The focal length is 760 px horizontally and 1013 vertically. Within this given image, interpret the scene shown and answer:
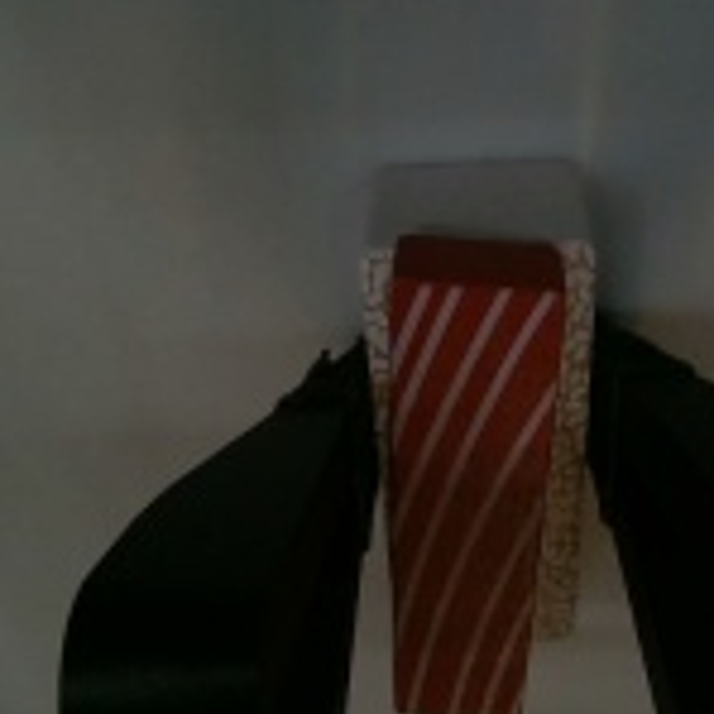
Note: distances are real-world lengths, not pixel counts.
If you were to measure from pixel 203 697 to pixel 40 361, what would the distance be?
0.381ft

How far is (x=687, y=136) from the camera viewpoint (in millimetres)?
127

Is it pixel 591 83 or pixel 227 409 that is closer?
pixel 591 83

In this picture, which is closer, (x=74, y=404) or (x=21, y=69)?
(x=21, y=69)

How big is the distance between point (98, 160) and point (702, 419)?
4.49 inches

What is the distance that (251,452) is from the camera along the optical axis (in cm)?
10.1

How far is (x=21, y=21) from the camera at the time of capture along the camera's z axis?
0.14 metres

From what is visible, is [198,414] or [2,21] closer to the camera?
[2,21]

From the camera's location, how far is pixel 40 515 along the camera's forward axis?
197 millimetres

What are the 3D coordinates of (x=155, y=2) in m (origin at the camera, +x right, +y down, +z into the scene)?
(-0.035, -0.046, 0.132)

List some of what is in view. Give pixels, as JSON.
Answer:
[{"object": "sushi salmon", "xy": [481, 472]}]

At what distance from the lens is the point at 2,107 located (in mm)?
147

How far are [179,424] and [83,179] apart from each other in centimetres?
4.6

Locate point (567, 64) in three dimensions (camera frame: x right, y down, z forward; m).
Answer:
(0.036, -0.038, 0.125)

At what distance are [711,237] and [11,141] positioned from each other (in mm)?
134

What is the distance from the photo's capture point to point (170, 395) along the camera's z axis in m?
0.17

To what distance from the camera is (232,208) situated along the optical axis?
0.486ft

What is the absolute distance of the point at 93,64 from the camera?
139 mm
